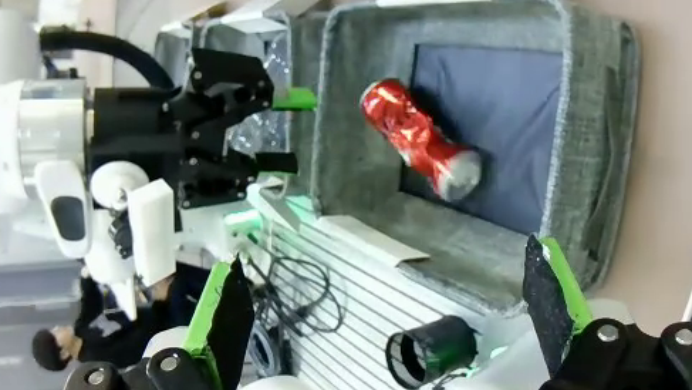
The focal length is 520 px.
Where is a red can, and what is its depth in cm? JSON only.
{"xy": [445, 162], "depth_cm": 45.1}
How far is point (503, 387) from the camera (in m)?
0.456
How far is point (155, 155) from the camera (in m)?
0.341
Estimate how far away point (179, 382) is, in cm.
9.0
